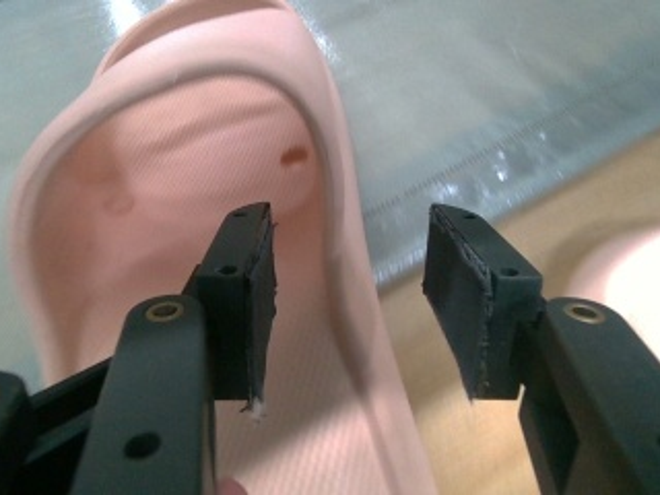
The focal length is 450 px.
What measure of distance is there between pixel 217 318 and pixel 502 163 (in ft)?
0.483

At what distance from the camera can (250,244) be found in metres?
0.089

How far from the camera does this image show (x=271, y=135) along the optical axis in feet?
0.617

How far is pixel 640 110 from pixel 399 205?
4.64 inches

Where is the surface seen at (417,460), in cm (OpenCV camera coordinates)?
(2.7, 6.5, 13.6)

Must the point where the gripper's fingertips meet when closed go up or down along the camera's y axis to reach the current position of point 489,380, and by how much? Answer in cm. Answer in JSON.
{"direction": "down", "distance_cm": 2.3}

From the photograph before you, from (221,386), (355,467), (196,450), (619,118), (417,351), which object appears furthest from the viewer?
(619,118)

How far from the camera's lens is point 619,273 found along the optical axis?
13.9cm

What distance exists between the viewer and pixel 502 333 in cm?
8.0

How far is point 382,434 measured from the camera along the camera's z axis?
133 mm

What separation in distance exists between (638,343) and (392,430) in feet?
0.277

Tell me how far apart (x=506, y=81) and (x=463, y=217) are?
134 millimetres

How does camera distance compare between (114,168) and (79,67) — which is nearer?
(114,168)

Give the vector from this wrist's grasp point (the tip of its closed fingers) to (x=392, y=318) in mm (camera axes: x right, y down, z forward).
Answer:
(14, 23, 47)

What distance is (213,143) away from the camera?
18.5 centimetres

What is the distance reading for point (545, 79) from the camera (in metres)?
0.207

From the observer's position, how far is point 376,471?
0.128 m

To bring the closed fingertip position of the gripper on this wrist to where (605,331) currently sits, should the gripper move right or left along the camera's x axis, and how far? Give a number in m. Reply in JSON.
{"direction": "right", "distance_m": 0.035}

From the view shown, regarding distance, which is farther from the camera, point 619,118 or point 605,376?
point 619,118

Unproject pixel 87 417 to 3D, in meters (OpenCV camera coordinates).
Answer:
(-0.035, 0.025, 0.064)

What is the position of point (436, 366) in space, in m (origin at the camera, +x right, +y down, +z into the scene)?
(0.036, 0.040, 0.152)

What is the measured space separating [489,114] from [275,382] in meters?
0.145

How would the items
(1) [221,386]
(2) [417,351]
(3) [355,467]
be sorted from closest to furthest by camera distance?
(1) [221,386], (3) [355,467], (2) [417,351]

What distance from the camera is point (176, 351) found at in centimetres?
6.4

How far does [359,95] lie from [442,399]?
5.22 inches

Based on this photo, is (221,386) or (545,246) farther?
(545,246)

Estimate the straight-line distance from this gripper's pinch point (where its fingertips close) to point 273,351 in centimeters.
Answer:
5.7
